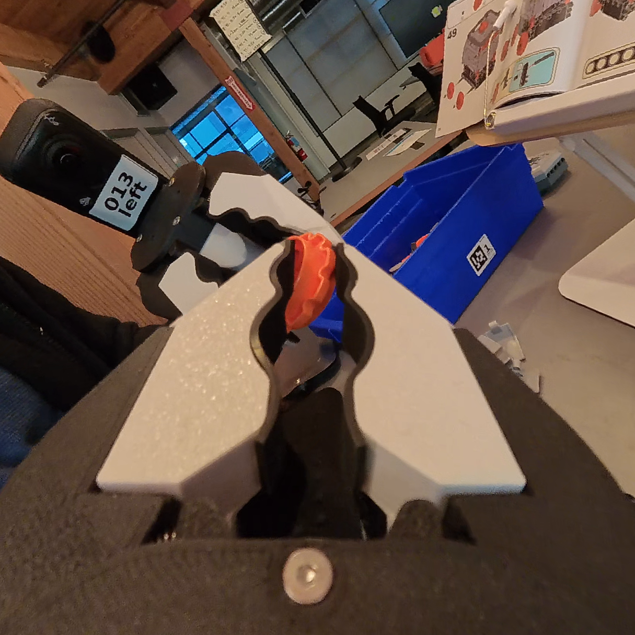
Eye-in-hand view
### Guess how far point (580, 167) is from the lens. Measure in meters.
0.532 m, roughly.

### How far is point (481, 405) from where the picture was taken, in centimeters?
About 7.8 cm.

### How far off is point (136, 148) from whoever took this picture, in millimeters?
It's 4722 mm away.

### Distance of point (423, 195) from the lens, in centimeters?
65.8 cm, roughly.

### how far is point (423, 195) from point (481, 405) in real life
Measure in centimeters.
~63.4 cm

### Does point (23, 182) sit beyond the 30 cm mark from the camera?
no

